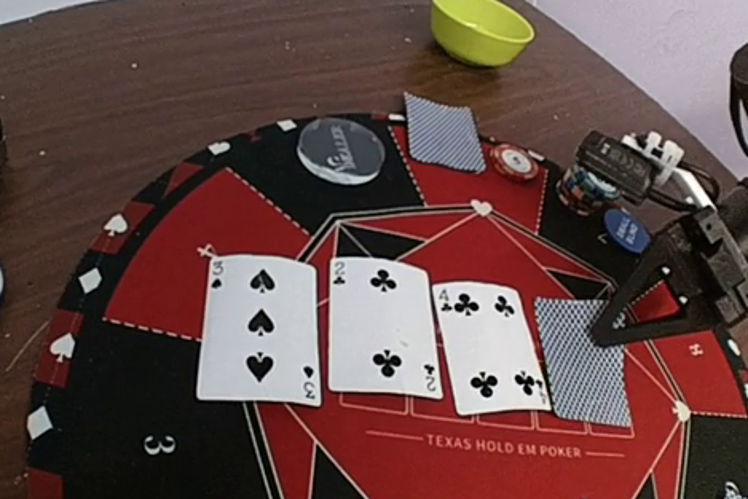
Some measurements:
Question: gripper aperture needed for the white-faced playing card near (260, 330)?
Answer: In reality, the white-faced playing card near (260, 330) is 5.8 centimetres wide.

